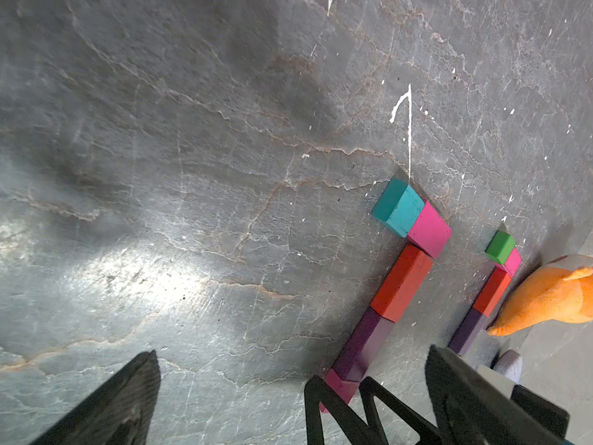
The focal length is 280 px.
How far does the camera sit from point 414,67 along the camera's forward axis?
0.173m

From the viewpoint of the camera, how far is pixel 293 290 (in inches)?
7.31

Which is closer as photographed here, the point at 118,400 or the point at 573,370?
the point at 118,400

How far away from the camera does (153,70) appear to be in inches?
4.06

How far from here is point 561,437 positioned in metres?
0.202

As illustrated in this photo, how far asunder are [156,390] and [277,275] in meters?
0.087

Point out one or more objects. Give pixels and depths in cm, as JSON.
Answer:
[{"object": "pink block", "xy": [432, 229], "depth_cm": 22.4}, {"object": "teal square", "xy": [398, 205], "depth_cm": 19.1}]

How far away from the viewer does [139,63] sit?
0.100 meters

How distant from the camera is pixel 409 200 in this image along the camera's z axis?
0.195m

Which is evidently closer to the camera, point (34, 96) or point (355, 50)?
point (34, 96)

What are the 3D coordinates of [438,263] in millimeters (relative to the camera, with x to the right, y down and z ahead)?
(143, 38, 285)

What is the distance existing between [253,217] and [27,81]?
0.097 m

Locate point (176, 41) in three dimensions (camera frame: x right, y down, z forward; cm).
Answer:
(-4.5, -6.4, 10.3)

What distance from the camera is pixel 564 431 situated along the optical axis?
20.2 cm

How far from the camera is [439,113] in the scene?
0.663ft

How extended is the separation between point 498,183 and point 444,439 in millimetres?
282

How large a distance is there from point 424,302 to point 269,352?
184 millimetres

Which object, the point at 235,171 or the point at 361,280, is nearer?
the point at 235,171
